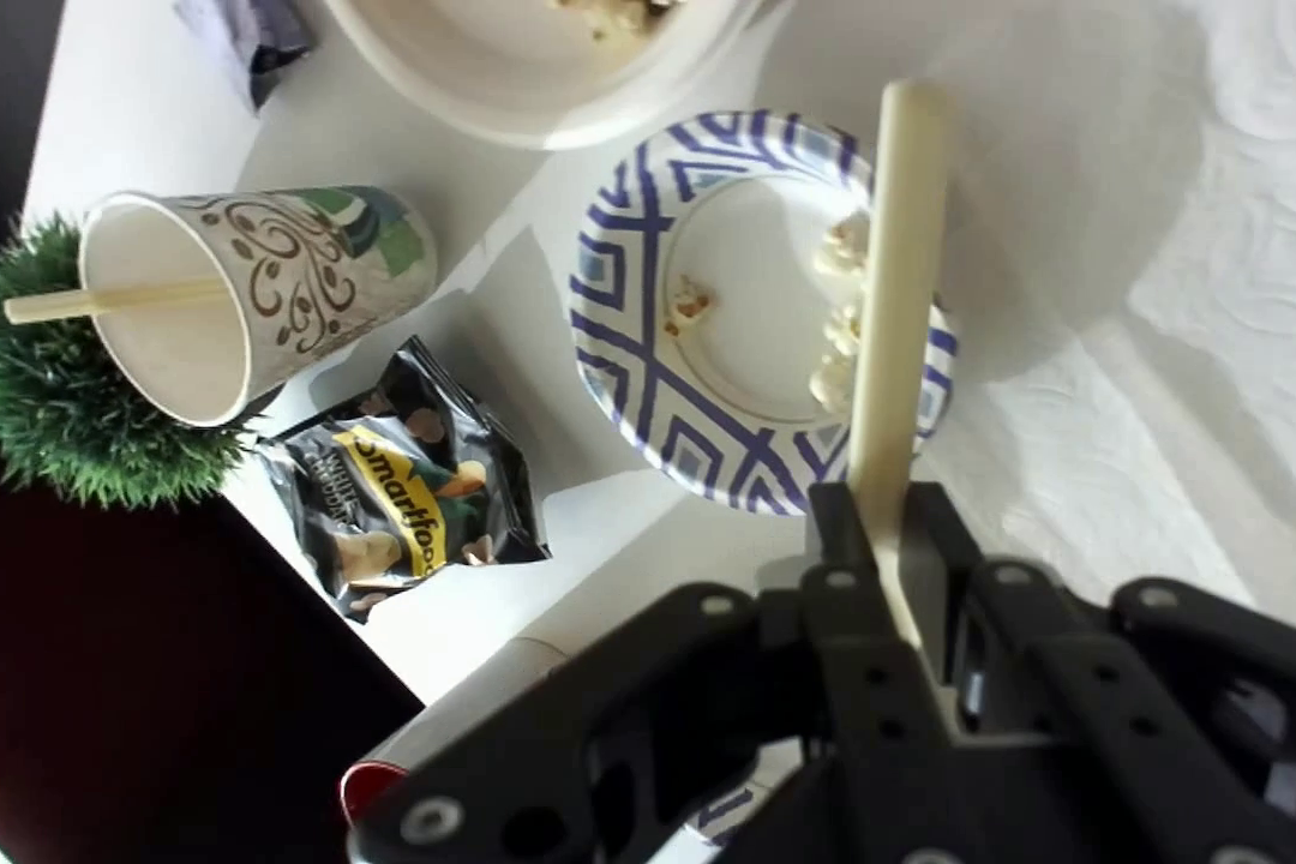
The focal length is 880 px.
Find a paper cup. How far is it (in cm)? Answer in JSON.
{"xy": [313, 253], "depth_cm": 34.7}
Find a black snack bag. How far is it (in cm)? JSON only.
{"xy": [399, 472], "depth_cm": 45.0}
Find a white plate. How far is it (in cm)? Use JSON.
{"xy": [495, 61], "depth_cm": 35.3}
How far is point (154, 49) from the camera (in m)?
0.437
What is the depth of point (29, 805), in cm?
72.4
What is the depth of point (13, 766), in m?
0.731
